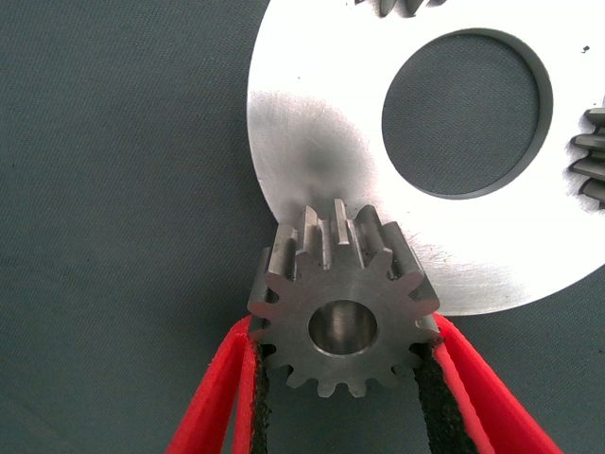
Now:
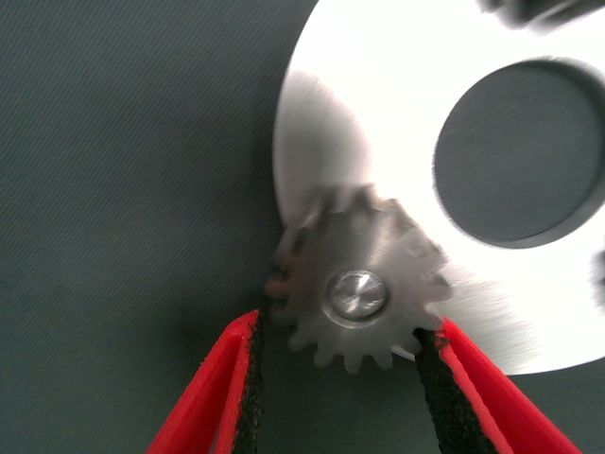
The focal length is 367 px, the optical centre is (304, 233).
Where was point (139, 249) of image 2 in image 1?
[152, 218]
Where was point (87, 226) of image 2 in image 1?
[106, 203]
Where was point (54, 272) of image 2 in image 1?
[85, 248]
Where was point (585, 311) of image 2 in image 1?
[564, 227]
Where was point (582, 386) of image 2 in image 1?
[575, 303]
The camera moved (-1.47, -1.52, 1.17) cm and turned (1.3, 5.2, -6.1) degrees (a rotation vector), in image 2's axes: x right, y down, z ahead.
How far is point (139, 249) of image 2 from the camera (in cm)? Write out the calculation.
In image 1: (152, 218)
Lens distortion: small
Without the rotation = (152, 218) rotated by (-1.3, -5.2, 6.1) degrees = (114, 207)
Parallax in y = 207 - 249 = -42 px
Pixels from centre = 207 - 233 = -26 px
Depth = (focal length * move down - pixels from centre * move ahead) / parallax = (367 * (-1.52) - (-26) * 1.17) / (-42) = (-557.84 - (-30.42)) / (-42) = -527.42 / (-42) = 12.6 cm
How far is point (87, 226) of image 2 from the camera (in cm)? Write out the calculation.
In image 1: (106, 203)
Lens distortion: small
Without the rotation = (106, 203) rotated by (-1.3, -5.2, 6.1) degrees = (65, 186)
Parallax in y = 186 - 226 = -40 px
Pixels from centre = 186 - 233 = -47 px
Depth = (focal length * move down - pixels from centre * move ahead) / parallax = (367 * (-1.52) - (-47) * 1.17) / (-40) = (-557.84 - (-54.99)) / (-40) = -502.85 / (-40) = 12.6 cm
